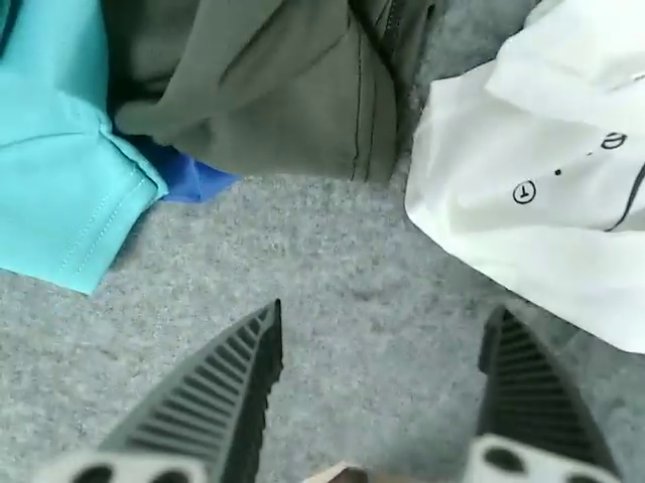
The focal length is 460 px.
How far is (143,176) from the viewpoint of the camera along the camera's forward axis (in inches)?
6.58

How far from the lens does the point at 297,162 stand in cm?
17.1

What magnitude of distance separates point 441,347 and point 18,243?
18.5 cm

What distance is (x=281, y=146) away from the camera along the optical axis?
0.547ft

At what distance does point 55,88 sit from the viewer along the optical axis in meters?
0.130

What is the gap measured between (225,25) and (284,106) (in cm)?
4.2

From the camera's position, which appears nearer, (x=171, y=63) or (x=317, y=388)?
(x=171, y=63)

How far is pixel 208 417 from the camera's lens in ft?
0.285

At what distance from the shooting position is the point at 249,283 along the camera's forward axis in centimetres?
20.4

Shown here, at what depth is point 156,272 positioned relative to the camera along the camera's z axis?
20.0 centimetres

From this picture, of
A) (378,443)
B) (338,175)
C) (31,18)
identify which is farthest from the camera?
(378,443)

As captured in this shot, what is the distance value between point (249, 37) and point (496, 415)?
0.361ft

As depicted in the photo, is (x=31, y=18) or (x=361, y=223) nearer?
(x=31, y=18)

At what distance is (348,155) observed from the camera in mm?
173

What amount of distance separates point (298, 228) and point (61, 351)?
12.3cm

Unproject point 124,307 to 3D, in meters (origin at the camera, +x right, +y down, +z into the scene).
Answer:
(-0.085, 0.031, 0.206)

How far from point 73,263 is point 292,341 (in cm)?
9.9

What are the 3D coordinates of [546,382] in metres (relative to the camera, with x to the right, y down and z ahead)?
(0.047, 0.029, 0.093)

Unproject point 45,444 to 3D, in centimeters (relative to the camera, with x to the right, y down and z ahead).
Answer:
(-13.3, 10.2, 22.8)

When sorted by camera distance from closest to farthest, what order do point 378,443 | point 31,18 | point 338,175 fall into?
point 31,18 < point 338,175 < point 378,443

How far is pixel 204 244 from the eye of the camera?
0.197 m

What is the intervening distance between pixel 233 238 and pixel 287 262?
2.6 centimetres
